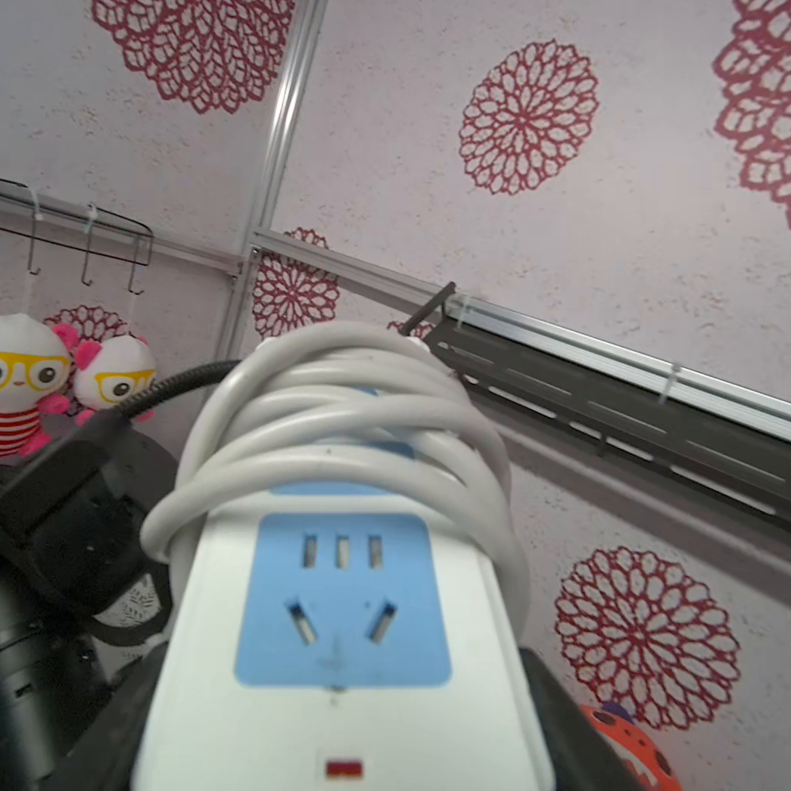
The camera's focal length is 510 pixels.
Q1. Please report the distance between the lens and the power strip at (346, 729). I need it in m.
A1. The camera is 0.068 m from the power strip at (346, 729).

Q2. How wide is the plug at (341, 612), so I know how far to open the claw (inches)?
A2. Somewhere near 1.3 in.

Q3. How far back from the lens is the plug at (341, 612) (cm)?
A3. Its depth is about 8.2 cm.

